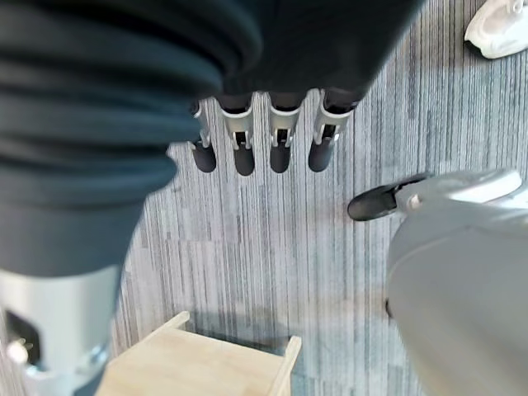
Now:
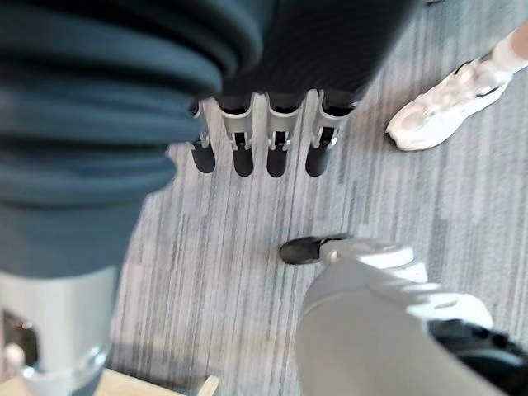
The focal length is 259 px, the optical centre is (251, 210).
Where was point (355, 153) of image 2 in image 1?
[427, 77]
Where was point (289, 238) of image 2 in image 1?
[355, 192]
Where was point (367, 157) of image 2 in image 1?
[442, 79]
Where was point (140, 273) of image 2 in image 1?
[212, 248]
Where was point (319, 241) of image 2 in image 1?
[392, 189]
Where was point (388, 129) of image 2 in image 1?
[467, 37]
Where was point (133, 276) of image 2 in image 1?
[205, 252]
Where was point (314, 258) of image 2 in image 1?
[389, 209]
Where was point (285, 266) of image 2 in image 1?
[354, 224]
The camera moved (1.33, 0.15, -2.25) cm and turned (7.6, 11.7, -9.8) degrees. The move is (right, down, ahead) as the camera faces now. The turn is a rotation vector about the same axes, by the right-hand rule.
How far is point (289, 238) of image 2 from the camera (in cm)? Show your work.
In image 1: (355, 192)
Lens distortion: small
With the camera's turn undone = (355, 192) rotated by (-7.6, -11.7, 9.8) degrees = (297, 239)
Shift in x = 297 - 289 = 8 px, too small to triangulate
Estimated depth ≈ 63.5 cm
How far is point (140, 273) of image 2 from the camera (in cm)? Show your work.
In image 1: (212, 248)
Lens distortion: small
With the camera's turn undone = (212, 248) rotated by (-7.6, -11.7, 9.8) degrees = (144, 275)
Shift in x = 144 - 140 = 4 px, too small to triangulate
Estimated depth ≈ 69.5 cm
